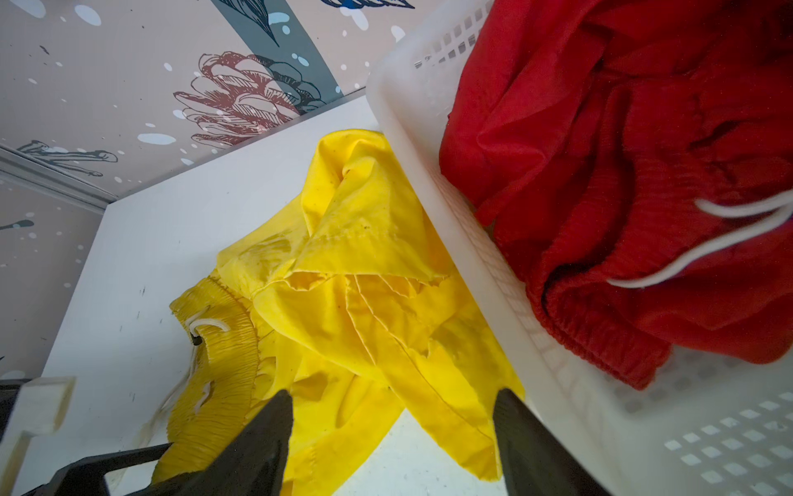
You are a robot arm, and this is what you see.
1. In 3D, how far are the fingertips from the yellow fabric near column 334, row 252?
The yellow fabric sits 110 mm from the gripper's fingertips.
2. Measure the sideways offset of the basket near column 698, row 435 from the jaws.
The TCP must translate sideways to align with the basket, by 189 mm to the right.
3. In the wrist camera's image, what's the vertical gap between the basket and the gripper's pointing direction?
In the gripper frame, the vertical correction needed to align with the basket is 89 mm down.
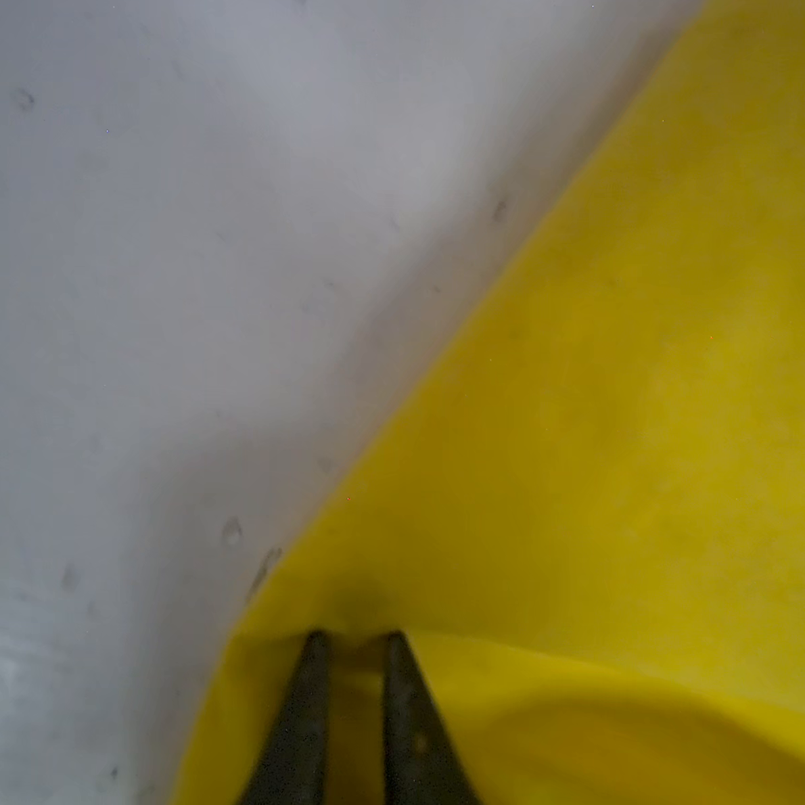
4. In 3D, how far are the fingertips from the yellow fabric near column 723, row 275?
The yellow fabric sits 113 mm from the gripper's fingertips.
